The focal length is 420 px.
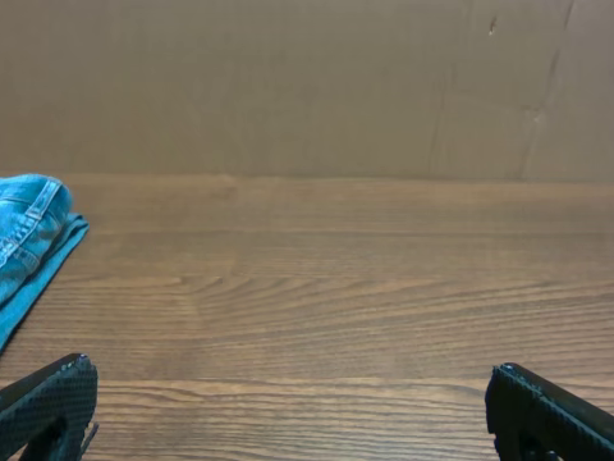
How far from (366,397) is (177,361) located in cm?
14.1

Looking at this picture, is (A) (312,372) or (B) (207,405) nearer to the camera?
(B) (207,405)

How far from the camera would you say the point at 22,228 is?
13.68 inches

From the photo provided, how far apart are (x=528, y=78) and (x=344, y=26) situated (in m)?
0.268

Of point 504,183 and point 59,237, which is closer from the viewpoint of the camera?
point 59,237

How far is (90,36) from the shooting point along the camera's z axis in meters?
0.514

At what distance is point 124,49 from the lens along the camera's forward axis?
1.718 ft

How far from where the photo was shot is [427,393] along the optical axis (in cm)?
29.5

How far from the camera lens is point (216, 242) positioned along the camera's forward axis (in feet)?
1.487

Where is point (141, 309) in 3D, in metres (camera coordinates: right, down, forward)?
(-0.143, 0.068, 0.355)

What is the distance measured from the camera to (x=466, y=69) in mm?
567

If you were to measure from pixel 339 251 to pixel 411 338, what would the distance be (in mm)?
136

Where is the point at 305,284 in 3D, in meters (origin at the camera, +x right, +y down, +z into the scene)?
(-0.002, 0.052, 0.396)

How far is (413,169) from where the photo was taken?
631mm

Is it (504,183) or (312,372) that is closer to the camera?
(312,372)

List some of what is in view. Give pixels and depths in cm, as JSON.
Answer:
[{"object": "plain cardboard wall", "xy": [294, 76], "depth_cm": 55.5}]

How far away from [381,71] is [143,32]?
1.023ft

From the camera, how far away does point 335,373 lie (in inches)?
12.10
